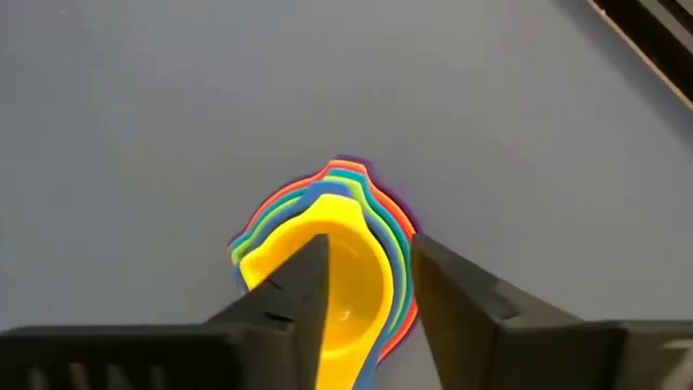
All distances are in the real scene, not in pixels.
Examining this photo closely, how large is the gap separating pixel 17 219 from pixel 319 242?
284 mm

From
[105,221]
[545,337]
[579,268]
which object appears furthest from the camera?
[105,221]

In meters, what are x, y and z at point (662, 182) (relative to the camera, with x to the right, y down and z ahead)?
(0.187, -0.008, 0.205)

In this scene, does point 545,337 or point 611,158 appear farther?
point 611,158

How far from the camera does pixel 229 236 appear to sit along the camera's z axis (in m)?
0.235

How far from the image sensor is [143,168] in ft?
0.824

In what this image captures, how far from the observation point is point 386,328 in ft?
0.492

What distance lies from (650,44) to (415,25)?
14.4 cm

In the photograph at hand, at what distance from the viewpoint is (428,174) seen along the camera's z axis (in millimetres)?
224

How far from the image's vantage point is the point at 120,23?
27.3 centimetres

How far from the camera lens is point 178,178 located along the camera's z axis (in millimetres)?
246

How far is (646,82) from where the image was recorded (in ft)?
0.692

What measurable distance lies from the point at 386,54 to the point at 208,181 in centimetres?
14.9

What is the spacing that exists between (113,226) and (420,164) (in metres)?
0.217

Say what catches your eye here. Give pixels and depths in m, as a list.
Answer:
- yellow cup (347, 272): 0.152 m

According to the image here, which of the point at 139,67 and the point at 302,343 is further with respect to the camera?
the point at 139,67

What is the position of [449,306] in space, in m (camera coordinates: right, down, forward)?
(0.024, 0.024, 0.078)

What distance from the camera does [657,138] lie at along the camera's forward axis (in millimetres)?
208
